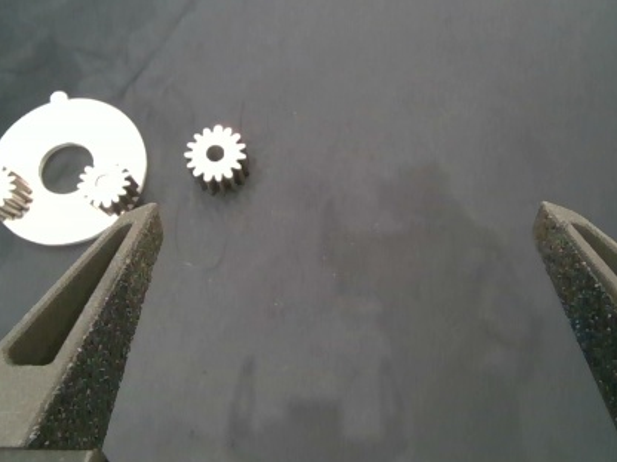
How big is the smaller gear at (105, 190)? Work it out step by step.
True size ≈ 4.6 cm
Endpoints: (79, 190), (138, 190)
Size in pixels = 138 − 79 = 59 px
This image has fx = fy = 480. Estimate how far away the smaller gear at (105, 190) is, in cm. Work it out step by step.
Depth = focal length × true size / size in pixels = 480 × 4.6 / 59 = 37.4 cm
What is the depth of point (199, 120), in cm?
43.5
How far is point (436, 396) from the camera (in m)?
0.37
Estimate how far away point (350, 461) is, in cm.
35.6
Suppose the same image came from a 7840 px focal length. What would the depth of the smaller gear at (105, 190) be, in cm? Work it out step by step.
Depth = focal length × true size / size in pixels = 7840 × 4.6 / 59 = 611.3 cm
